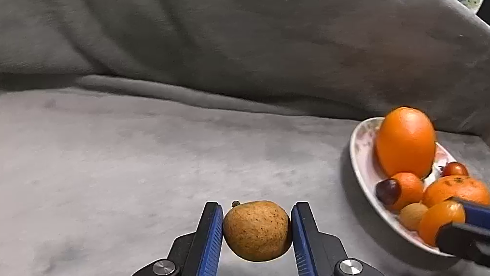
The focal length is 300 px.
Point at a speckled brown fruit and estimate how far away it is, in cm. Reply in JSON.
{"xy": [257, 230], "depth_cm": 11.0}
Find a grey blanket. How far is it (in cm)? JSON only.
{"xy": [70, 175], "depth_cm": 18.6}
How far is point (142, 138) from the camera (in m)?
0.236
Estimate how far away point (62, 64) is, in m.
0.231
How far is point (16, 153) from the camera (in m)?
0.178
